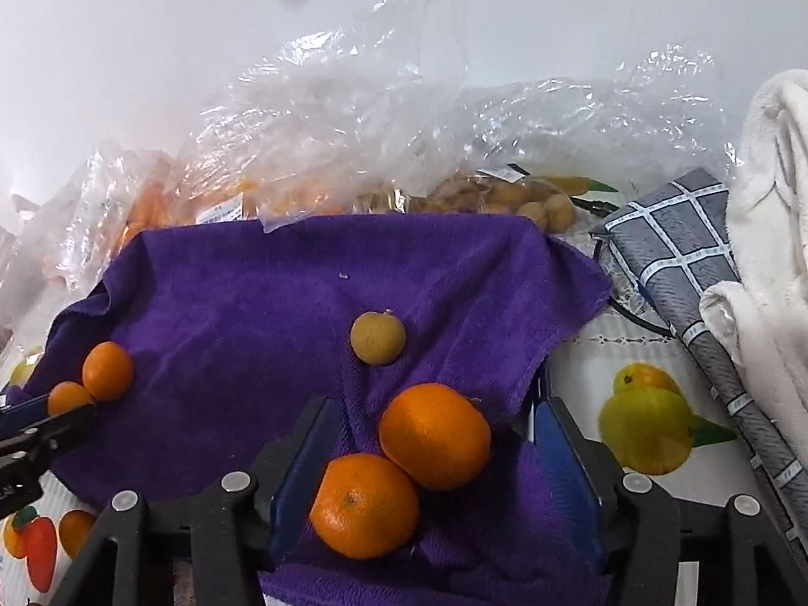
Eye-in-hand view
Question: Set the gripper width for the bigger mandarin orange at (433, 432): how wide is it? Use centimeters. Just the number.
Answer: 4.1

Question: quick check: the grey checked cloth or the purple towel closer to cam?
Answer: grey checked cloth

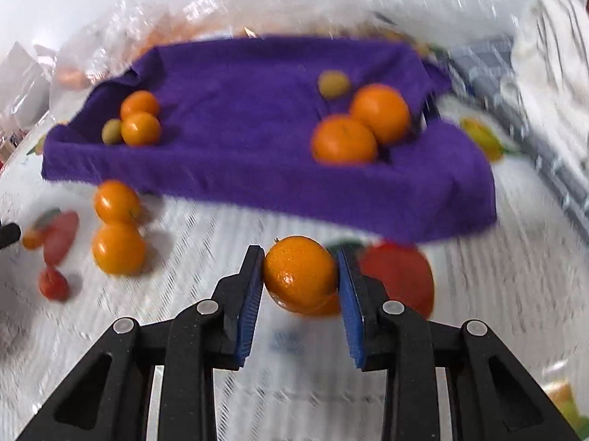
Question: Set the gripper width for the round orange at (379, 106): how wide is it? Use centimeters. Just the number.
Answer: 4.4

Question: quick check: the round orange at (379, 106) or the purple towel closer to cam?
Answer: round orange

